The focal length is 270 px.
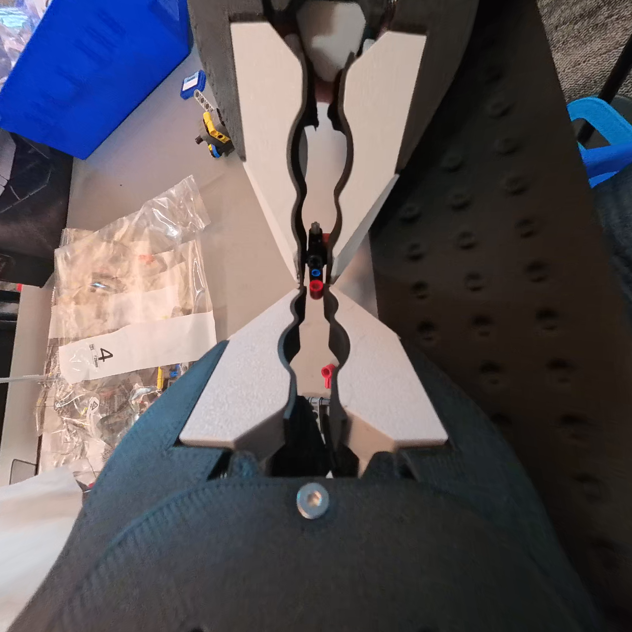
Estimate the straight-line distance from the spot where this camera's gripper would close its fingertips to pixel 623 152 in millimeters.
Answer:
619

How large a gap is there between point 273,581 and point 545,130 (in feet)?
0.62

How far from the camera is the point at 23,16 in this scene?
32.8 cm

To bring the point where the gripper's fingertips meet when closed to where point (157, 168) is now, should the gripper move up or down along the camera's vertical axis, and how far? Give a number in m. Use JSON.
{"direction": "up", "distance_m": 0.164}

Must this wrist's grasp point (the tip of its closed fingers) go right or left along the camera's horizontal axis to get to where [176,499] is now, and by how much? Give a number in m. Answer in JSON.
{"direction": "left", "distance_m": 0.026}

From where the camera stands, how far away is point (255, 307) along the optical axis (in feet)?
0.72

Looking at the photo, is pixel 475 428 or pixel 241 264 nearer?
pixel 475 428

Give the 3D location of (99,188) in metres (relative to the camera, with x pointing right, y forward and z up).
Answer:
(-0.322, 0.394, 0.189)

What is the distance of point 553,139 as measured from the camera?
0.399ft

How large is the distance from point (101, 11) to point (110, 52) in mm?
40

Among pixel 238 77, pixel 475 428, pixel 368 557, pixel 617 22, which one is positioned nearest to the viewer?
pixel 368 557

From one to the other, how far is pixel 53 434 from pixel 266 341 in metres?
0.43

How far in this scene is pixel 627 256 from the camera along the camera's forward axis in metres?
0.21

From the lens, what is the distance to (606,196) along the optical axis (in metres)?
0.23

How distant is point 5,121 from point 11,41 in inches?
3.74

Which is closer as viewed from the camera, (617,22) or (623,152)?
(623,152)

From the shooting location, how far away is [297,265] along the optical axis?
0.14 m

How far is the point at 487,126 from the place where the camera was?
13.4 cm

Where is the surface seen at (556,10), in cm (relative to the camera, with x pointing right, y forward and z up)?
(68.5, 75.7, 87.2)

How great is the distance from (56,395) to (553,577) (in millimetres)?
366

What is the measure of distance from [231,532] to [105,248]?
318 mm

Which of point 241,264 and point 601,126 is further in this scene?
point 601,126

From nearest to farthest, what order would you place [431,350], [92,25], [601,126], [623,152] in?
[431,350]
[92,25]
[623,152]
[601,126]

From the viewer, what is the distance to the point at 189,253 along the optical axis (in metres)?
0.25

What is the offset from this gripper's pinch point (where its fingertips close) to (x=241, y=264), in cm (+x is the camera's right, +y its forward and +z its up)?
(-6.5, 8.1, 3.0)

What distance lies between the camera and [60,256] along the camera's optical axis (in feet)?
0.95

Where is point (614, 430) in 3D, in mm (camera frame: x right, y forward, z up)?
(113, 100, -43)
